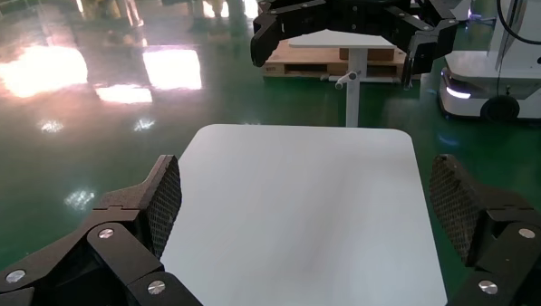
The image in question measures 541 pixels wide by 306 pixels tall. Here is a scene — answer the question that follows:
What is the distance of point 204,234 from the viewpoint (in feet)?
2.468

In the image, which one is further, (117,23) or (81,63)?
(117,23)

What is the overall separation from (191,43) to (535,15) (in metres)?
2.945

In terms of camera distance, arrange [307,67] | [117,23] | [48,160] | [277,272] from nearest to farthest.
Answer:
[277,272] < [48,160] < [307,67] < [117,23]

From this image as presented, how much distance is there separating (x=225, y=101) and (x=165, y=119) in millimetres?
473

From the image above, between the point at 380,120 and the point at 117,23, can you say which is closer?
the point at 380,120

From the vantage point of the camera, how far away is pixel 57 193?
213.3 cm

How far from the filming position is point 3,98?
302.3 centimetres

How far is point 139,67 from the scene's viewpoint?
3485 mm

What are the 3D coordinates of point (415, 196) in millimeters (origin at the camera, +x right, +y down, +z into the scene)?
(311, 94, 844)

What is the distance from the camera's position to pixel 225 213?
80.0 cm

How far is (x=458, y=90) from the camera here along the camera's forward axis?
2289mm

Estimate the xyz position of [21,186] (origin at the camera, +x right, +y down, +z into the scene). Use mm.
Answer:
(-1385, 184, 2193)

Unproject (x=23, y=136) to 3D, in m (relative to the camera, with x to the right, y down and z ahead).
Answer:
(-1.631, -0.111, 2.594)

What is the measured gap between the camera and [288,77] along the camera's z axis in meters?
3.318

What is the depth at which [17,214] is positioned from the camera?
2010mm

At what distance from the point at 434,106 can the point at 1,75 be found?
346.7 centimetres

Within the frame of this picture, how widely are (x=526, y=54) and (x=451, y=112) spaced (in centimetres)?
47.7

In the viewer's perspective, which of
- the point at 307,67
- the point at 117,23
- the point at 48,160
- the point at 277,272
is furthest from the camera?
the point at 117,23

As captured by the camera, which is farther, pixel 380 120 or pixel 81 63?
pixel 81 63

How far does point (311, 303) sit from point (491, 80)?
2.002 metres

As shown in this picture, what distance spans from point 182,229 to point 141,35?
384.8 cm

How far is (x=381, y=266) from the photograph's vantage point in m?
0.696
